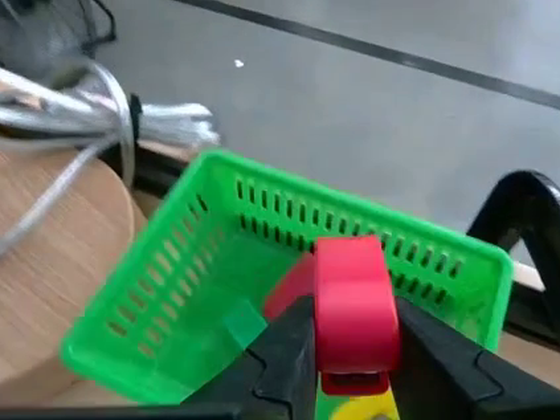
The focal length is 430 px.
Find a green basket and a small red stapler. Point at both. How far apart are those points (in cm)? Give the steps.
Green basket: at (215, 317), depth ≈ 22.1 cm
Small red stapler: at (352, 306), depth ≈ 9.0 cm
Gap in the image plane ≈ 6.4 cm
Depth gap = 22.1 - 9.0 = 13.1 cm
Total distance = sqrt(gap in the image plane^2 + depth gap^2) = sqrt(6.4^2 + 13.1^2) = 14.6 cm
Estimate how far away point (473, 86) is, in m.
1.43
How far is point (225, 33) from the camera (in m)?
1.58
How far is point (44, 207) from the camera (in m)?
0.21
